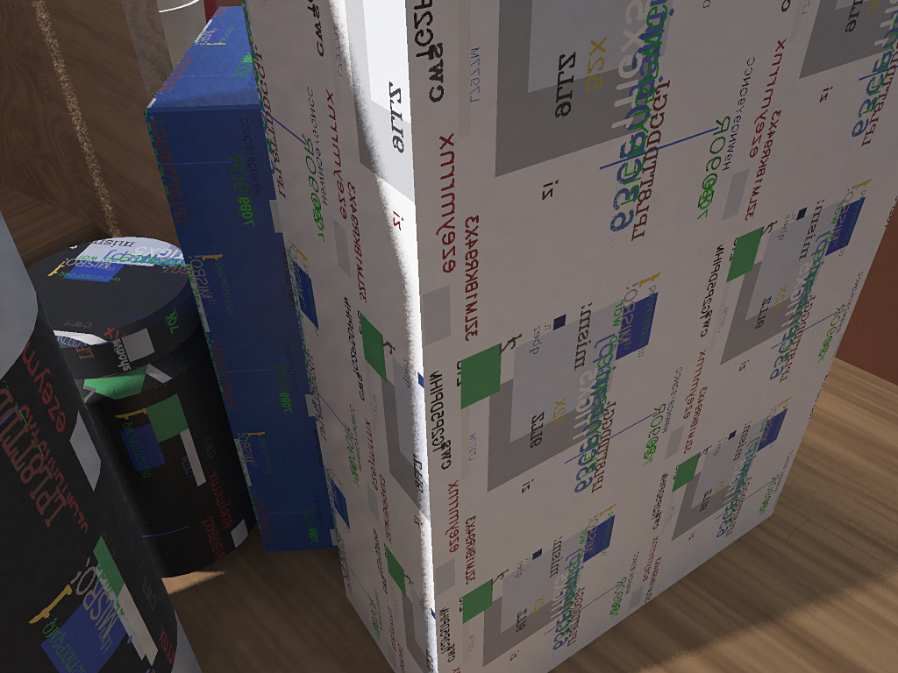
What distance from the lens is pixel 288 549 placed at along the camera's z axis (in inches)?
10.71

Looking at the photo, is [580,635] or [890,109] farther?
[580,635]

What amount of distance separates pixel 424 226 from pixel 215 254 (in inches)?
3.92

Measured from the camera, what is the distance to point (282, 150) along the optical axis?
0.492 ft

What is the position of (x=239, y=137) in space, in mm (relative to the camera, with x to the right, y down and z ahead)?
(-49, -47, 175)

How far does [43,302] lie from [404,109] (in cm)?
15.5

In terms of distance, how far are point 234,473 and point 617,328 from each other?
6.05 inches

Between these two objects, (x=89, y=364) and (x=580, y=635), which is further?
(x=580, y=635)

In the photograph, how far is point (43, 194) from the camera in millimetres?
471

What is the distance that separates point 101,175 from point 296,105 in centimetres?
32.3

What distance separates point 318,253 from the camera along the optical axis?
0.15 m

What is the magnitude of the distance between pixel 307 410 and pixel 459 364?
0.353 feet

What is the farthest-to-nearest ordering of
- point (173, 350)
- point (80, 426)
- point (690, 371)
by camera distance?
point (173, 350) → point (690, 371) → point (80, 426)

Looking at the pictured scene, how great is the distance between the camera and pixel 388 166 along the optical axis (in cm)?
11.2

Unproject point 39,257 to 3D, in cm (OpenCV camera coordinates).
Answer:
(-24.0, -4.6, 43.5)

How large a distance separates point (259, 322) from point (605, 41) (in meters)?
0.13

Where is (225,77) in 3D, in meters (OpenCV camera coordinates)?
(-0.056, -0.065, 0.185)

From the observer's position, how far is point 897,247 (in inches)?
65.24

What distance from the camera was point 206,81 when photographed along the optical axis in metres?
0.18

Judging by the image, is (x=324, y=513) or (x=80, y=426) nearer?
(x=80, y=426)

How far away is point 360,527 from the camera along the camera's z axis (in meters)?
0.21

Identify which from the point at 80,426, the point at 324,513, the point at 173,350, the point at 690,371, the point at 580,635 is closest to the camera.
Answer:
the point at 80,426

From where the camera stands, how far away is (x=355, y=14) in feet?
0.34
